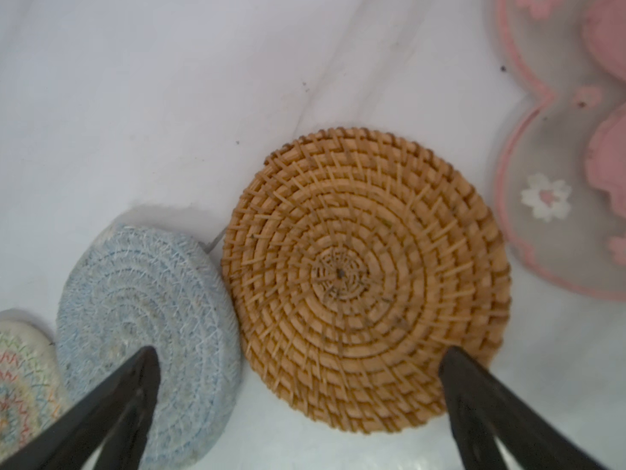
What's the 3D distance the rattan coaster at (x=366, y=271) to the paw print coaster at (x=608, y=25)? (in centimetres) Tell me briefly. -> Estimated: 10.8 cm.
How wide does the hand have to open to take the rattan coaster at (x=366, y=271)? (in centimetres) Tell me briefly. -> Probably around 10.3 cm.
